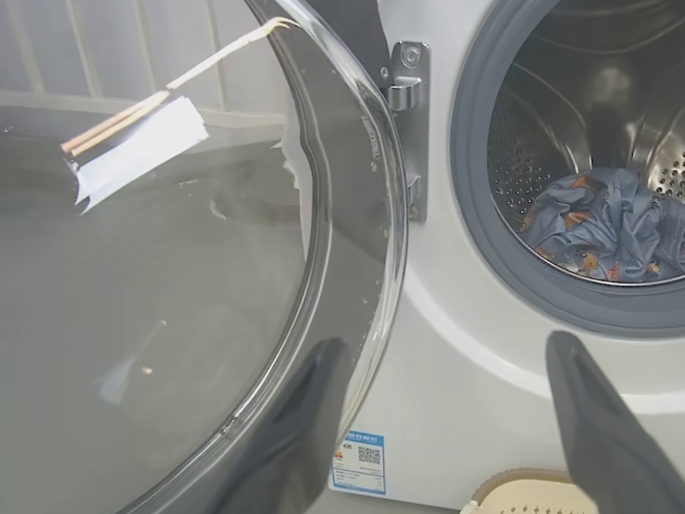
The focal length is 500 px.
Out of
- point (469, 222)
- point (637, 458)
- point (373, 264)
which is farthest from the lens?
point (469, 222)

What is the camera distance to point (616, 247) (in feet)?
1.484

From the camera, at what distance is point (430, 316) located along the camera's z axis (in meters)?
0.439

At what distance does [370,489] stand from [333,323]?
0.381 metres

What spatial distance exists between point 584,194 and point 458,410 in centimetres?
25.3

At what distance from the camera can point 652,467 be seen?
0.059m

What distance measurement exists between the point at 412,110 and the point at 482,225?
10.8 centimetres

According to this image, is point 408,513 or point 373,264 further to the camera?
point 408,513

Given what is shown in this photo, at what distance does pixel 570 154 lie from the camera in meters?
0.612

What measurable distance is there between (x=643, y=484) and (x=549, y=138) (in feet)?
2.027

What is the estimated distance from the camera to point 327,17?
0.255m

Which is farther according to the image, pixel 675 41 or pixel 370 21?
pixel 675 41

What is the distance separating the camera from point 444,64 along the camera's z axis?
13.40 inches

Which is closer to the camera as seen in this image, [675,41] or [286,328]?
[286,328]

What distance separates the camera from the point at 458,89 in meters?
0.347

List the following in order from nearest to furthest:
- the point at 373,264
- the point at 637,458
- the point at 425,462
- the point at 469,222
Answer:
the point at 637,458
the point at 373,264
the point at 469,222
the point at 425,462

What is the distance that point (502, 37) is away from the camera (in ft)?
1.041

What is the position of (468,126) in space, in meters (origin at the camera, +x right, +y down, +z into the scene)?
(0.090, -0.095, 0.353)

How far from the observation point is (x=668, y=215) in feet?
1.396

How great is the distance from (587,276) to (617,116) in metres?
0.258

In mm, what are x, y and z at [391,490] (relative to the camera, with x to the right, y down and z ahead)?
(57, 271, 578)

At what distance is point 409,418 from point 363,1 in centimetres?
39.0

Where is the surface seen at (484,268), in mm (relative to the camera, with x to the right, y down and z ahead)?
(120, 10, 411)
